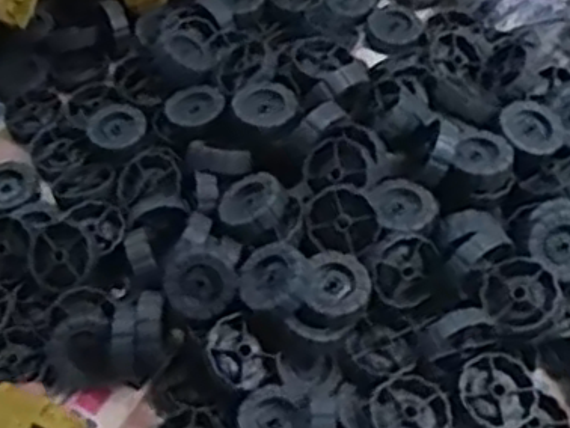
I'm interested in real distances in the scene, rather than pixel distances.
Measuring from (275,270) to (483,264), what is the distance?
0.109 metres

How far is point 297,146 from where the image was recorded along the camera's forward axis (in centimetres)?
53.8

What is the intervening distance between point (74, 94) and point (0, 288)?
0.555 ft

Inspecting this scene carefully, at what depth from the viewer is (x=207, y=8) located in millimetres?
662

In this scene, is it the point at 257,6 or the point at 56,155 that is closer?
the point at 56,155

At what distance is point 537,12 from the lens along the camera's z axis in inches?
25.97

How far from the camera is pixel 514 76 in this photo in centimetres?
58.6

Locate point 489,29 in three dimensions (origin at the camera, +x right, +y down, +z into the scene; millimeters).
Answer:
(143, -130, 669)

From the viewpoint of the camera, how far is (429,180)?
0.532 meters

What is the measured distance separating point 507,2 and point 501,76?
9.6 centimetres

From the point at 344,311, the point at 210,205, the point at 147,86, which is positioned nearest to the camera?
the point at 344,311

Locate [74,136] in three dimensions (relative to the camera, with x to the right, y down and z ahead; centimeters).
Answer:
(-13.8, -5.1, 60.9)

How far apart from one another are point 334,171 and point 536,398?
0.521 feet

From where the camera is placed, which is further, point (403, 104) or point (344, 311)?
point (403, 104)

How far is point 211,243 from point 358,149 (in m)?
0.096

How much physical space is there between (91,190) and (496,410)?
0.869 ft

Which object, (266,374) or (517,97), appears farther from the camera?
(517,97)

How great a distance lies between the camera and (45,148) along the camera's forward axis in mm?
606

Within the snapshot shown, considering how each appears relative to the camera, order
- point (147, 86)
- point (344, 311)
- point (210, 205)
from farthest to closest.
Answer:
point (147, 86), point (210, 205), point (344, 311)

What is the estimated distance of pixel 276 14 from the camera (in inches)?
26.31

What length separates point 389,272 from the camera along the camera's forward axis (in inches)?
20.13

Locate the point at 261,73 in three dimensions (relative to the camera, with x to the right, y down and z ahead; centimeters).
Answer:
(-1.5, -8.7, 58.2)

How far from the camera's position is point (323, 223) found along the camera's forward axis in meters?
0.518
